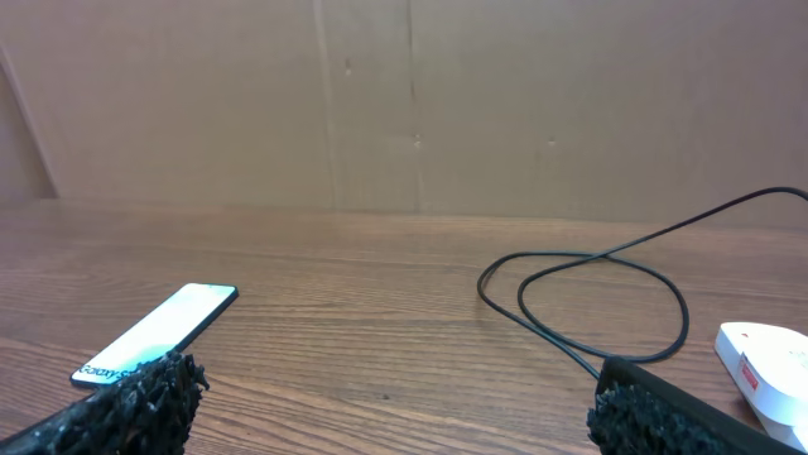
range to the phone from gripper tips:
41 cm.
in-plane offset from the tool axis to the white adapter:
23 cm to the right; 12 cm down.
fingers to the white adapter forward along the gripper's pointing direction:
12 cm.
